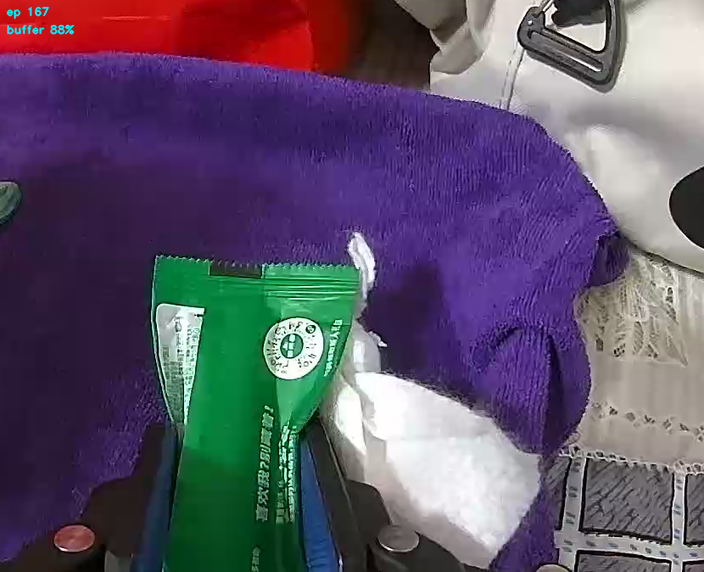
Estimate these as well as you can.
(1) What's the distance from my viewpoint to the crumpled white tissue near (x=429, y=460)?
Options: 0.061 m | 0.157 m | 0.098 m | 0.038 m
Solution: 0.098 m
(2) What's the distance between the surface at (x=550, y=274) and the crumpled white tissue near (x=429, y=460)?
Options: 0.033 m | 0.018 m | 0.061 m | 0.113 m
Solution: 0.061 m
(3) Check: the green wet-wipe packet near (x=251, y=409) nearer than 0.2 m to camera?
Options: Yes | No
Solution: Yes
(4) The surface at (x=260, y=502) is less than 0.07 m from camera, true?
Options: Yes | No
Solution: No
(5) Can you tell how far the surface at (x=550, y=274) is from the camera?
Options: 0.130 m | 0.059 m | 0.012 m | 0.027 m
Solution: 0.130 m
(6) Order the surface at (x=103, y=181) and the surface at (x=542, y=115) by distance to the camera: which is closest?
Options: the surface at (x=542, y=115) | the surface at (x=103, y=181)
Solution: the surface at (x=542, y=115)
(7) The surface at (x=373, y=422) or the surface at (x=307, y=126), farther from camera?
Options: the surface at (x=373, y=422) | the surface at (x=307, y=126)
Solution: the surface at (x=307, y=126)
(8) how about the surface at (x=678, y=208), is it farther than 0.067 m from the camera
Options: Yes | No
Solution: Yes
